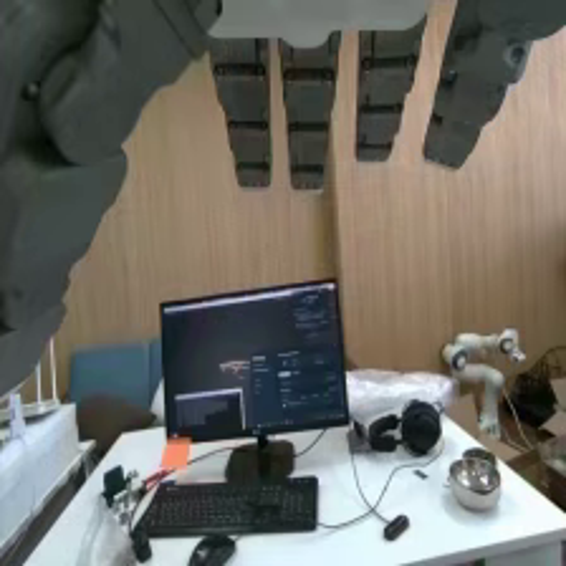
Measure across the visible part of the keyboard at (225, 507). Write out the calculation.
Physical span ≈ 43.2 cm
Edge pixels: (146, 512), (318, 503)
Span in pixels = √((318 − 146)² + (512 − 503)²) = 172 px
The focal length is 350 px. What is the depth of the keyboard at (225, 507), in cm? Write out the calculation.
Distance = focal length × physical span / span in pixels = 350 × 43.2 / 172 = 87.9 cm
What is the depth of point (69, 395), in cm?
231.4
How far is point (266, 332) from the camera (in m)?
1.029
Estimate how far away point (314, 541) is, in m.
0.743
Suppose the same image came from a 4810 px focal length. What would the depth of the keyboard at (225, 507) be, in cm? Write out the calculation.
Distance = focal length × physical span / span in pixels = 4810 × 43.2 / 172 = 1208.1 cm
